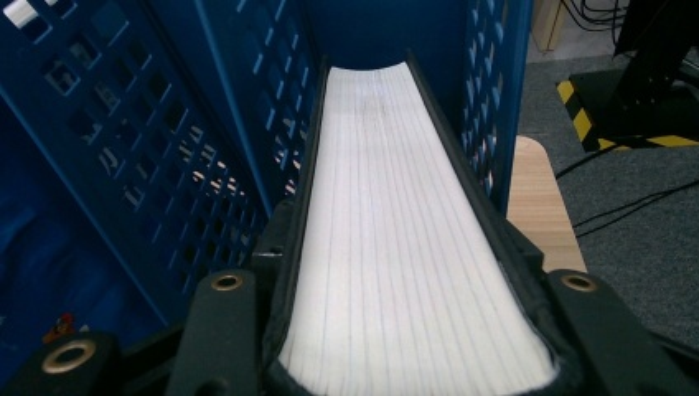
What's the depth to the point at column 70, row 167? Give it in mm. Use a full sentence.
From the lens, the point at column 70, row 167 is about 141mm away.
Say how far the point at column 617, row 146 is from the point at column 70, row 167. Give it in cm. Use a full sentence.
The straight-line distance between the point at column 617, row 146 and the point at column 70, row 167 is 129.3cm.
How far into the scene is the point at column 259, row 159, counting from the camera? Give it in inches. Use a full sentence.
The point at column 259, row 159 is at a depth of 4.8in.
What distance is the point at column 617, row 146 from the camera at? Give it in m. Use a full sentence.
In camera coordinates, the point at column 617, row 146 has a depth of 1.052m.
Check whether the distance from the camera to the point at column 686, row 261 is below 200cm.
Yes.
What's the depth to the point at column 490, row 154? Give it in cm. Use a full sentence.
The estimated depth of the point at column 490, row 154 from the camera is 11.9cm.
